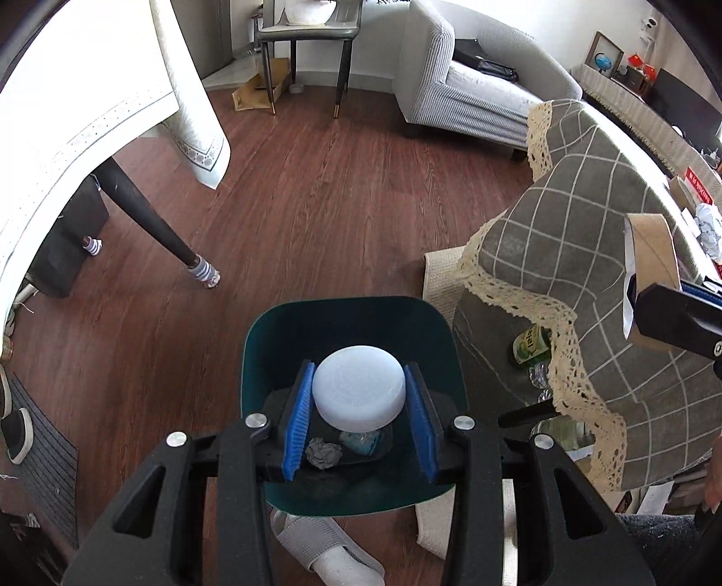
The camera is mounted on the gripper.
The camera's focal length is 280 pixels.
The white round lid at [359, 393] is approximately 0.038 m in width.
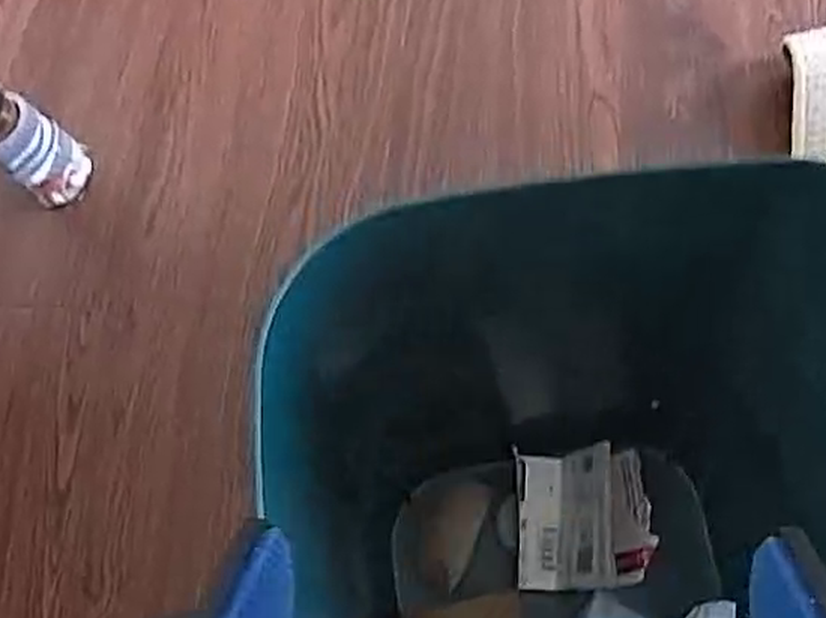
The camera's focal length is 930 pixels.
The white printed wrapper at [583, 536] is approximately 0.074 m in width.
